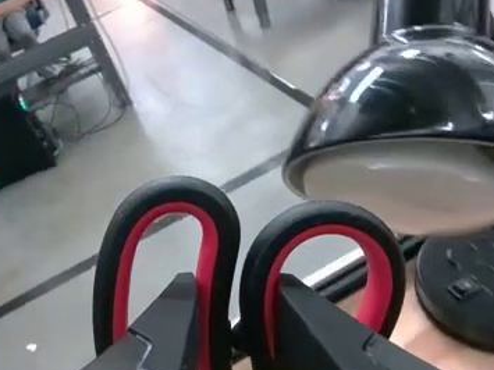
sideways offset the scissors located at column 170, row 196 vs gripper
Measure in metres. left 0.018 m
